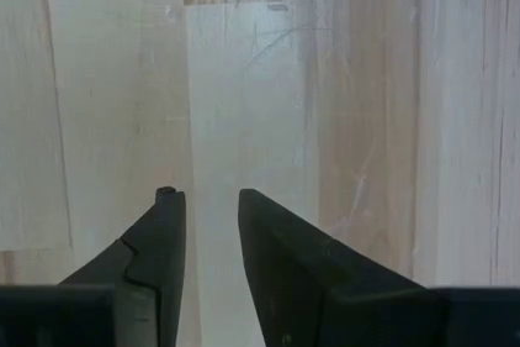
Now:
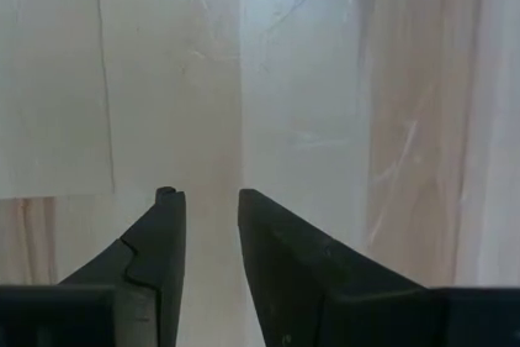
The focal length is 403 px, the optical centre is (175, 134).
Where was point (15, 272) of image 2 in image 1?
out of view
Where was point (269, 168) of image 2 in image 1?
[221, 222]
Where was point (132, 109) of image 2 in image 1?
[87, 166]
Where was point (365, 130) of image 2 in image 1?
[314, 185]
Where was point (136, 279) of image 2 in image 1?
on the gripper
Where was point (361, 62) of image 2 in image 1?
[307, 120]
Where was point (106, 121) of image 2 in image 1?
[63, 178]
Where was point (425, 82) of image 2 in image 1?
[371, 138]
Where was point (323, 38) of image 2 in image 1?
[269, 98]
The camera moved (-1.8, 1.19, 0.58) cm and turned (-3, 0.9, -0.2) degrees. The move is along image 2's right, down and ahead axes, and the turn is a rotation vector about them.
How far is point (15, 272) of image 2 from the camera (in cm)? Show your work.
Same point in image 1: out of view, so can't triangulate
Estimated depth ≈ 14.0 cm
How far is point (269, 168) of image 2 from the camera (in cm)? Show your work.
Same point in image 1: (221, 222)
Lens distortion: small
Corrected for the turn = (221, 222) rotated by (3, -0.9, 0.2) degrees = (214, 200)
Shift in x = 214 − 269 = -55 px
Pixels from centre = 214 − 175 = 39 px
Depth = (focal length × move right − pixels from centre × move ahead) ÷ shift = (403 × (-1.8) − 39 × 0.58) ÷ (-55) = (-725.4 − 22.62) ÷ (-55) = -748.02 ÷ (-55) = 13.6 cm
